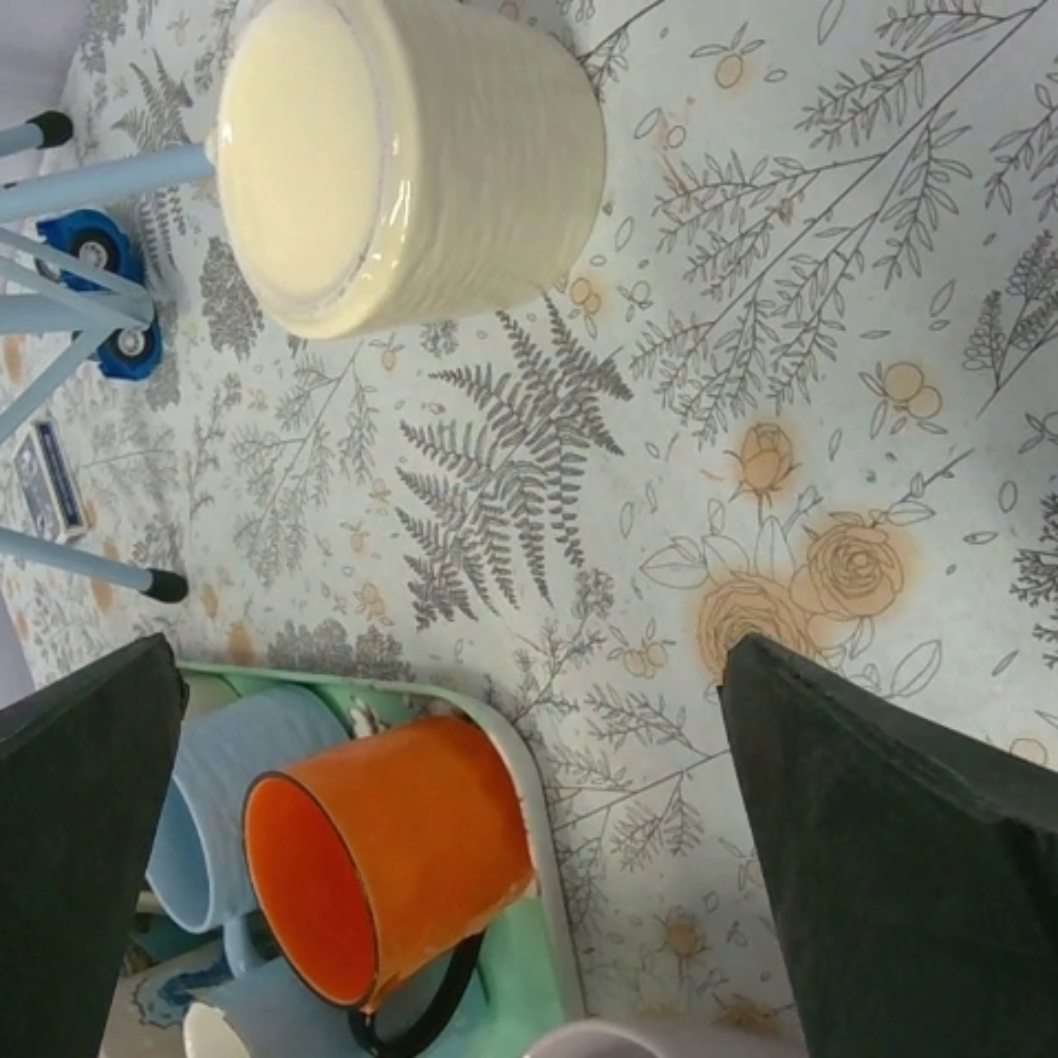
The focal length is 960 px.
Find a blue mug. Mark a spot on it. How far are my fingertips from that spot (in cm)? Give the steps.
Where the fingertips would meet: at (449, 657), depth: about 14.9 cm
Blue mug: at (272, 728), depth: about 44.8 cm
Forward = object depth - fingertip depth = 44.8 - 14.9 = 29.9 cm
Right of the fingertips: about -8.5 cm
Down from the fingertips: about 7.0 cm
Total distance = sqrt(forward^2 + right^2 + down^2) = sqrt(29.9^2 + (-8.5)^2 + 7.0^2) = 31.9 cm
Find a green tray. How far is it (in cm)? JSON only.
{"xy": [525, 964], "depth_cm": 39.8}
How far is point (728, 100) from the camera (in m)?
0.259
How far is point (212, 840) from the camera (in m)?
0.407
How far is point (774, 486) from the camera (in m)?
0.272
